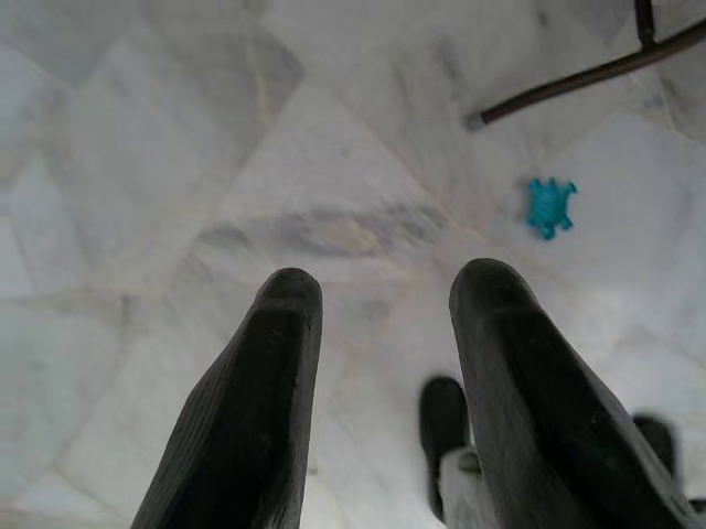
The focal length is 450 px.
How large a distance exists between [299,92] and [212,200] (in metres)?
0.222

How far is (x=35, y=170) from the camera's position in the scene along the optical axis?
79.1 cm

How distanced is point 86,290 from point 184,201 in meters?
0.208

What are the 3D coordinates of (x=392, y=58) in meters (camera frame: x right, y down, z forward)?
(0.054, -0.331, 0.712)

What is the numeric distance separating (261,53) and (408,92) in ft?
0.842

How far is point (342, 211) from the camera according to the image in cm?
68.4

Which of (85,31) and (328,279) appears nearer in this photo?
(328,279)

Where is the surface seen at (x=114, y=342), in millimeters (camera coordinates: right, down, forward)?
(-375, 117, 687)

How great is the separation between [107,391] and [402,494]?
1.523 ft

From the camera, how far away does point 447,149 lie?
2.244ft

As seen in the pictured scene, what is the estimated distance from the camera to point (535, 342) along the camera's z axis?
68 mm

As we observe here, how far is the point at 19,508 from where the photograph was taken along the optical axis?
66.7 cm

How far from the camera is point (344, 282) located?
26.40 inches

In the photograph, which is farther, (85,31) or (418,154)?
(85,31)

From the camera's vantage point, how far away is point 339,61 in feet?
2.360

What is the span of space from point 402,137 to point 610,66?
286mm

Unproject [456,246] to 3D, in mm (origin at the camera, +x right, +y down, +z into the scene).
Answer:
(145, -29, 665)

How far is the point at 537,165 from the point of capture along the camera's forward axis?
670 mm

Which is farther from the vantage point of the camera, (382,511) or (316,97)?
(316,97)

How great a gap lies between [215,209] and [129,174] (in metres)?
0.181

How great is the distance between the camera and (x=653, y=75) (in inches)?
26.81

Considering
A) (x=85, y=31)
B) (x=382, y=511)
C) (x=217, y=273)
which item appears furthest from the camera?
(x=85, y=31)

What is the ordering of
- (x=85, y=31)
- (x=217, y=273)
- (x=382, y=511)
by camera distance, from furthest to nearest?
1. (x=85, y=31)
2. (x=217, y=273)
3. (x=382, y=511)
